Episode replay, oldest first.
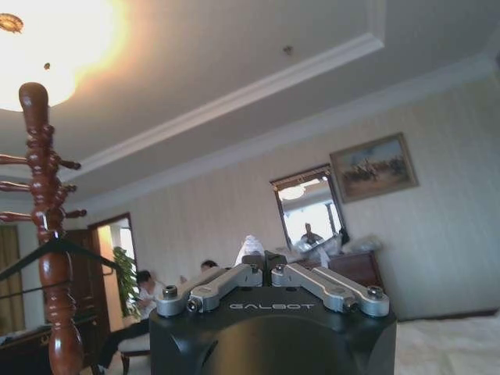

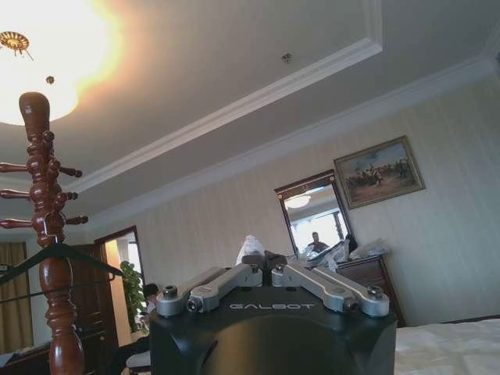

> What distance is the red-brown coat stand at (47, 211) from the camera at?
Approximately 93 cm
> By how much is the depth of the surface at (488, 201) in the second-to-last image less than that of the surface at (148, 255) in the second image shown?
167 cm
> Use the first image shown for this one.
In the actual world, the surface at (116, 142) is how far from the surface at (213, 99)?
Approximately 129 cm
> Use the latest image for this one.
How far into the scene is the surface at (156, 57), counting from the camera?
Approximately 219 cm
